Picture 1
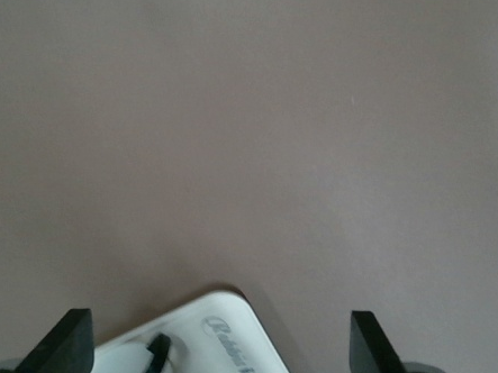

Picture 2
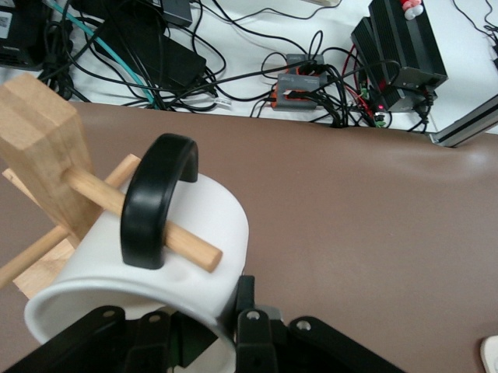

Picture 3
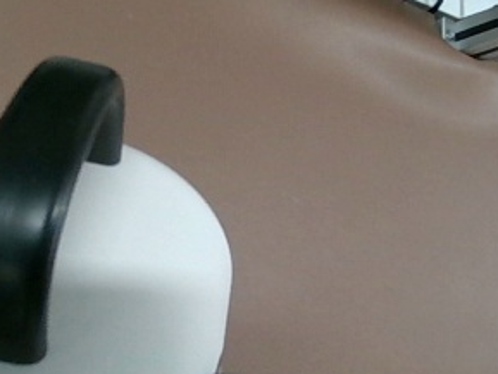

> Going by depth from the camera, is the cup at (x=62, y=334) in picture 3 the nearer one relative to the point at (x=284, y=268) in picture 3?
Yes
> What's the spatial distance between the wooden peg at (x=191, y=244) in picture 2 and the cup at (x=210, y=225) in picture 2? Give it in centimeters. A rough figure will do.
2 centimetres
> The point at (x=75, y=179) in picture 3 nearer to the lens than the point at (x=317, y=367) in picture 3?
Yes
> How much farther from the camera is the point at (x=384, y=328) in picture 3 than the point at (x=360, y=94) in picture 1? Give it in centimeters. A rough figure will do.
22 centimetres
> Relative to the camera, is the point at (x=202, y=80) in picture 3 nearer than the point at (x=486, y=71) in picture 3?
Yes
